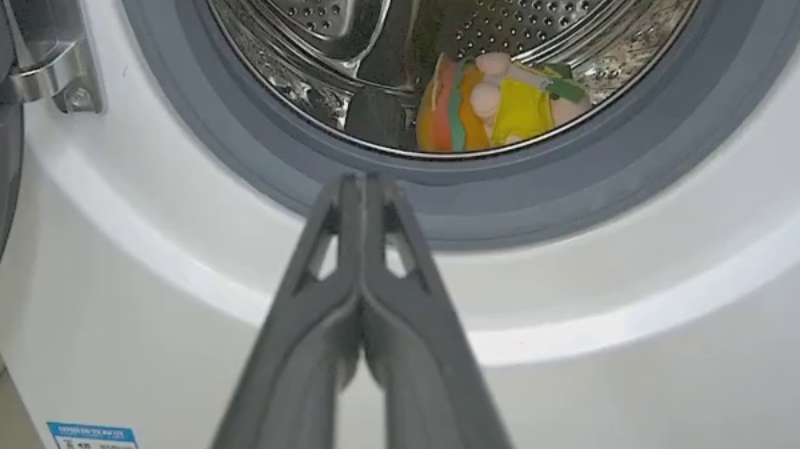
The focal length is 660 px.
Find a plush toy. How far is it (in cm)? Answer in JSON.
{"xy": [495, 103], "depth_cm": 58.8}
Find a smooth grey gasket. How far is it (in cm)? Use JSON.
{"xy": [519, 196], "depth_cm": 40.1}
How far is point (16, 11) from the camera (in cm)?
33.0
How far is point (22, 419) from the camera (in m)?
0.66
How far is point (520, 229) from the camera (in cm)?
38.8
